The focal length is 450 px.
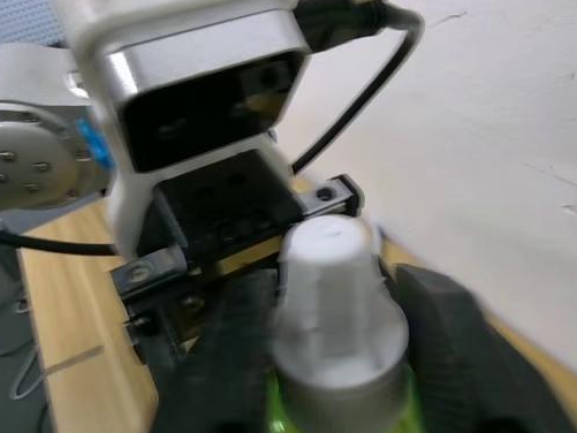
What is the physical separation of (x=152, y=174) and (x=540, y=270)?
0.290m

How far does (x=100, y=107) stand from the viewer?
9.6 cm

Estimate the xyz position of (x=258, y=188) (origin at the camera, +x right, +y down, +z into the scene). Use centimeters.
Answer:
(-0.9, -0.8, 13.4)

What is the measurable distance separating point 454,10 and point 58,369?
40.7 centimetres

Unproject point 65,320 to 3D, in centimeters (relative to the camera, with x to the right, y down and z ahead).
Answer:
(-20.6, 9.7, 41.2)

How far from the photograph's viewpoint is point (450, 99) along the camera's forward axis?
32.0 cm

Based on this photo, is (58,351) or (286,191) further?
(58,351)

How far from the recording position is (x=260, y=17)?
93 millimetres

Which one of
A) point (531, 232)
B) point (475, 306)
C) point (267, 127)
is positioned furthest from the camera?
point (531, 232)

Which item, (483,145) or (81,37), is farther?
(483,145)

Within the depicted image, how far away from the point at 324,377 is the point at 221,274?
55 mm

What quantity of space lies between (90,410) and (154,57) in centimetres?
32.8

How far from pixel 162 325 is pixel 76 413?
26.7 cm

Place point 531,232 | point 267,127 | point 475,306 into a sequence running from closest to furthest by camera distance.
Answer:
point 475,306 < point 267,127 < point 531,232

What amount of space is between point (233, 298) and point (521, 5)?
10.05 inches

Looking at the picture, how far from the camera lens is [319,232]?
8.5 centimetres

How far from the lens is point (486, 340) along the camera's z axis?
0.226 ft

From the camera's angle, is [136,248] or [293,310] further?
[136,248]

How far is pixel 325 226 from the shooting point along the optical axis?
0.282ft

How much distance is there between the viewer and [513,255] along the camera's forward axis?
33.1cm

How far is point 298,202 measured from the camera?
135mm

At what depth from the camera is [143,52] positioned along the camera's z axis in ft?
0.286

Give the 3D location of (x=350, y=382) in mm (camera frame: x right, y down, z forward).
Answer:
(11, 30, 78)
